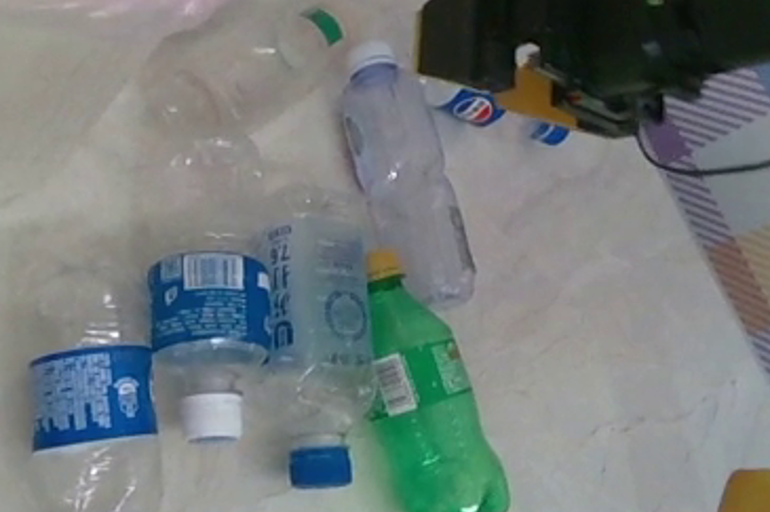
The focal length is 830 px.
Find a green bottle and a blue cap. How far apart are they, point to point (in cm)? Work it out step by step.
Green bottle: pixel (441, 460), depth ~ 44.4 cm
Blue cap: pixel (315, 466), depth ~ 42.3 cm
Offset in the image plane ~ 6.9 cm
Depth offset = 44.4 - 42.3 = 2.1 cm
Distance = sqrt(offset in the image plane**2 + depth offset**2) = sqrt(6.9**2 + 2.1**2) = 7.2 cm
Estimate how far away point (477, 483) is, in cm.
44.3
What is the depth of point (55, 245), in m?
0.44
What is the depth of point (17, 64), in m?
0.28
